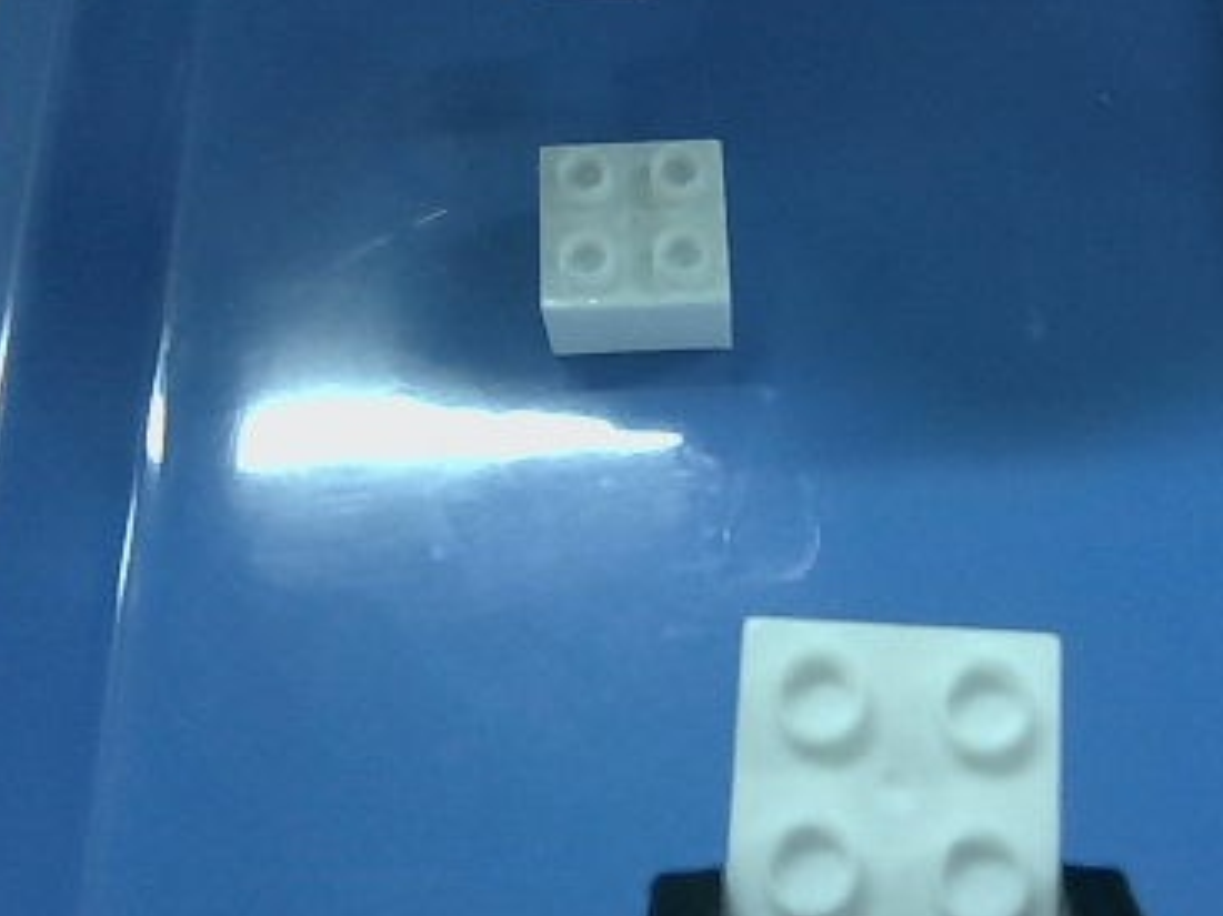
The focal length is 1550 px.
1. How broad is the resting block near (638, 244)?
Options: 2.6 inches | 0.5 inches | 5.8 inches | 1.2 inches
1.2 inches
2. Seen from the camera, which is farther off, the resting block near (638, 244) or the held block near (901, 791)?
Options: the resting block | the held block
the resting block
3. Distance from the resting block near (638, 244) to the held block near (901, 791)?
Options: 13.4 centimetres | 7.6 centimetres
13.4 centimetres
